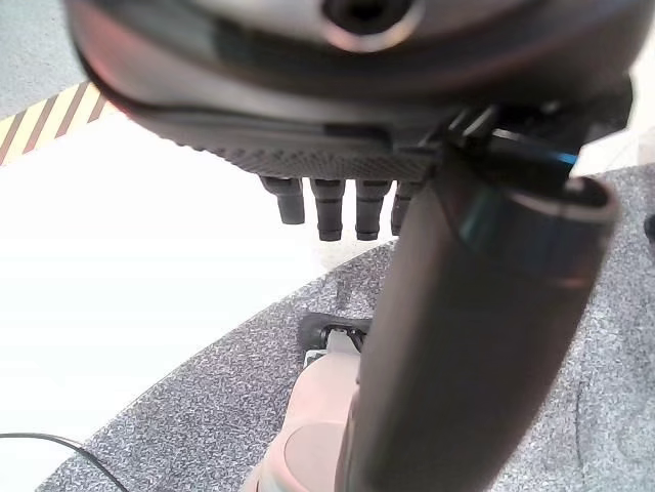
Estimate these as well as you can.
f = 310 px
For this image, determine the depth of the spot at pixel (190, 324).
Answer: Approximately 48.6 centimeters.
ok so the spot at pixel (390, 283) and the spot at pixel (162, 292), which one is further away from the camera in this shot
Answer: The spot at pixel (162, 292).
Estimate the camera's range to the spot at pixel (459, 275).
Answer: Approximately 6.1 centimeters.
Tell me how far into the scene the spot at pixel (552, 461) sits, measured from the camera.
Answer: Approximately 45.9 centimeters.
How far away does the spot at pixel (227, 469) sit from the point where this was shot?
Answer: Approximately 45.7 centimeters.
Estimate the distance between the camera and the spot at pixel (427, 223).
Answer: Approximately 6.6 centimeters.
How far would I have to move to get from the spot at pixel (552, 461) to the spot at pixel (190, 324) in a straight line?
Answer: Approximately 58.5 centimeters.
